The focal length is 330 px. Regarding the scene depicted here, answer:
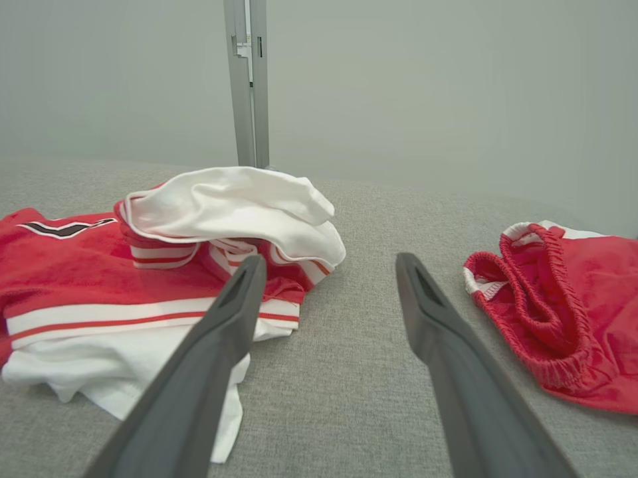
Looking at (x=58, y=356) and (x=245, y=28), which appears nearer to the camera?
(x=58, y=356)

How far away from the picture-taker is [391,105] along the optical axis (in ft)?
2.184

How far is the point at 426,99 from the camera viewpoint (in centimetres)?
65.4

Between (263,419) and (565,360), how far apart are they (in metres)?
0.165

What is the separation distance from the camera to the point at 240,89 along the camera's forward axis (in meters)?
0.670

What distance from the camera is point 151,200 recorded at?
0.163 m

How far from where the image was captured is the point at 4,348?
176mm

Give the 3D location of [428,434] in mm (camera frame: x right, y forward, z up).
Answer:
(57, 170, -102)

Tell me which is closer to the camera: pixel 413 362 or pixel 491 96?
pixel 413 362

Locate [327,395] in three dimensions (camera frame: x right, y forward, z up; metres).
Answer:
(0.005, 0.183, -0.087)

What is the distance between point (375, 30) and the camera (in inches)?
23.49

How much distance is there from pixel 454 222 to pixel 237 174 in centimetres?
25.8

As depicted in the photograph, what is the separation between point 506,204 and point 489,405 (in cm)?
42.2

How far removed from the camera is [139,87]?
2.222 feet

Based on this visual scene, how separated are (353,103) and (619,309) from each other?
577mm

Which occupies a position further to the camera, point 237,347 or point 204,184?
point 204,184

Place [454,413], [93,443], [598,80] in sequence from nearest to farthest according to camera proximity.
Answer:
[454,413]
[93,443]
[598,80]

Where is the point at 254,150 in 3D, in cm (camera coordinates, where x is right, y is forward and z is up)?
(-14.6, 74.3, 20.0)

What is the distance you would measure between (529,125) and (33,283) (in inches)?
31.71

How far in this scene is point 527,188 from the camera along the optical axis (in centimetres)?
73.7

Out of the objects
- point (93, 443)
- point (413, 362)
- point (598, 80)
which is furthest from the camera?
point (598, 80)

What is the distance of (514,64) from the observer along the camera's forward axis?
23.81 inches

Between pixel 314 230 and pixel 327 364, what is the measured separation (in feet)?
0.268
